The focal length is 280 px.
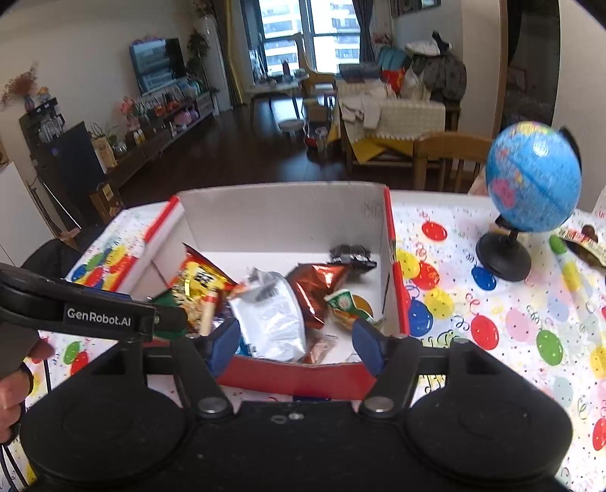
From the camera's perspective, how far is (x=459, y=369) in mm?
67

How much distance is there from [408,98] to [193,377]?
2030mm

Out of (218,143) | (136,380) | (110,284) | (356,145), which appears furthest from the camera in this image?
(218,143)

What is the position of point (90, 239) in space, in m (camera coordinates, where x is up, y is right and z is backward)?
(0.144, -1.611, -1.768)

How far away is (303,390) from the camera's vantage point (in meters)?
0.225

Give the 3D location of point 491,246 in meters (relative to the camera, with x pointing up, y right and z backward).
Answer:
(0.016, 0.281, -0.339)

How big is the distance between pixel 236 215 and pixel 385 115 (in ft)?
5.183

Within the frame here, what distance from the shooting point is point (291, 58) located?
12.307ft

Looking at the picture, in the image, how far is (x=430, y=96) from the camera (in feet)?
4.898

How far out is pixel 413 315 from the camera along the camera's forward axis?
0.299 m

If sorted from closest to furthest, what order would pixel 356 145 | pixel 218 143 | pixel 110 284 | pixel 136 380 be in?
pixel 136 380 < pixel 110 284 < pixel 356 145 < pixel 218 143

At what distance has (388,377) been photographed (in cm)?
6.9

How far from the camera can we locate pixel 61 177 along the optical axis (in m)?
1.510

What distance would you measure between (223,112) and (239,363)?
4.649 meters

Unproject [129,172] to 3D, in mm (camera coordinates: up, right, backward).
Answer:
(818, -1596, -2249)

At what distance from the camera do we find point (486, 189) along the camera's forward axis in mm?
654

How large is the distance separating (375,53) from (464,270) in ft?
14.590

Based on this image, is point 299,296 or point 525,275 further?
point 525,275

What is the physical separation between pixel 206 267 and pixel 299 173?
76.04 inches

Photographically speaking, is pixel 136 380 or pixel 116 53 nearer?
pixel 136 380

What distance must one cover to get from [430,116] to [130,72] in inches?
123.90

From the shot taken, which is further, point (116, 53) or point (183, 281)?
point (116, 53)

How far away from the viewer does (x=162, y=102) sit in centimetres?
288.2
